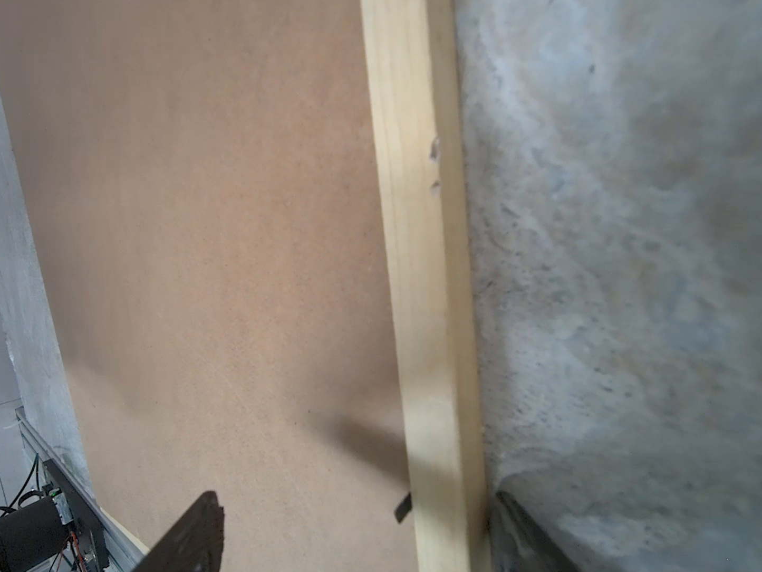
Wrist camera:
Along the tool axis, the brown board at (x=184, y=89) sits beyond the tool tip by 9.0 centimeters.
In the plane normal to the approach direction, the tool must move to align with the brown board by 6.2 centimeters left and 9.7 centimeters up.
